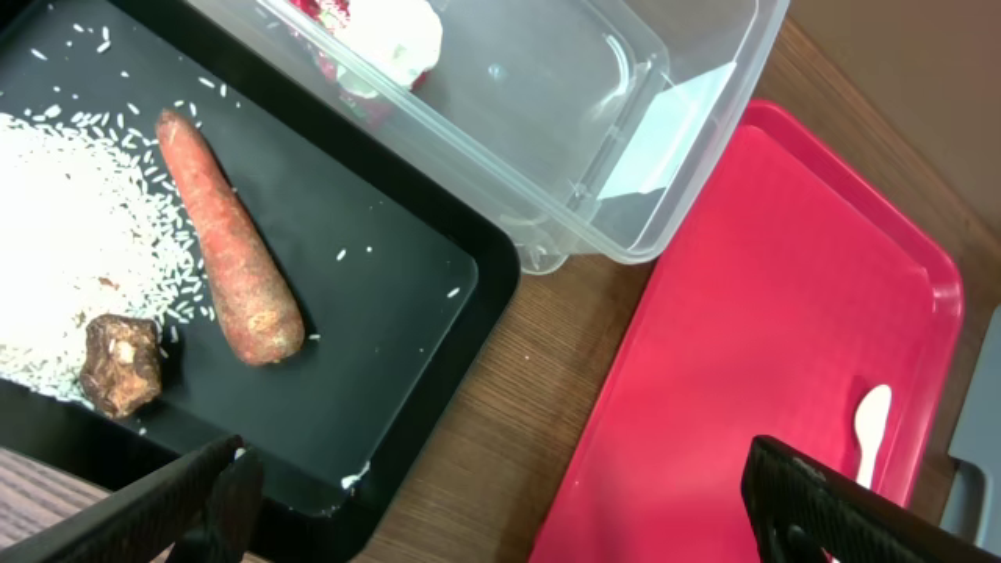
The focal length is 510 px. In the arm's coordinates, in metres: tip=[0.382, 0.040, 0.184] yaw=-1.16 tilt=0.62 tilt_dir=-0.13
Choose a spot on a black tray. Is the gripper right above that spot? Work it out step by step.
Black tray: pixel (335, 408)
Going straight down, the gripper lands at: (375, 364)
Error right in the picture ≈ -0.020 m
Error up in the picture ≈ -0.024 m
Picture right, in the arm's axes = (cos(yaw), sin(yaw)) = (cos(-1.16), sin(-1.16)) = (0.399, -0.917)
Picture up, in the arm's axes = (-sin(yaw), cos(yaw)) = (0.917, 0.399)
Move = error right * picture right + error up * picture up = -0.020 * (0.399, -0.917) + (-0.024) * (0.917, 0.399) = (-0.030, 0.009) m
Goal = tip + move = (0.382, 0.040) + (-0.030, 0.009) = (0.352, 0.049) m
Length of the move = sqrt((-0.030)^2 + 0.009^2) = 0.031 m
Lined up (within 0.02 m)? 0.031 >= 0.02, so no
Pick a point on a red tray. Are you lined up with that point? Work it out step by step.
Red tray: pixel (801, 310)
Going straight down, the gripper lands at: (375, 364)
Error right in the picture ≈ 0.321 m
Error up in the picture ≈ 0.034 m
Picture right, in the arm's axes = (cos(yaw), sin(yaw)) = (cos(-1.16), sin(-1.16)) = (0.399, -0.917)
Picture up, in the arm's axes = (-sin(yaw), cos(yaw)) = (0.917, 0.399)
Move = error right * picture right + error up * picture up = 0.321 * (0.399, -0.917) + 0.034 * (0.917, 0.399) = (0.159, -0.281) m
Goal = tip + move = (0.382, 0.040) + (0.159, -0.281) = (0.541, -0.241) m
Length of the move = sqrt(0.159^2 + (-0.281)^2) = 0.323 m
Lined up (within 0.02 m)? 0.323 >= 0.02, so no
